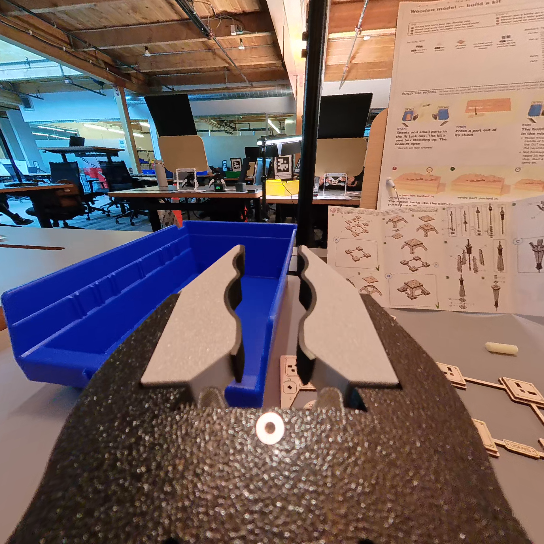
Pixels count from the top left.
Depth estimate for the blue bin near (118, 297), please. Roughly is fine. ~27 cm
Depth estimate for the small white cylinder near (501, 348), please. Roughly is fine. ~25 cm
Depth estimate for the spot at (85, 312), please. Roughly is fine. ~23 cm
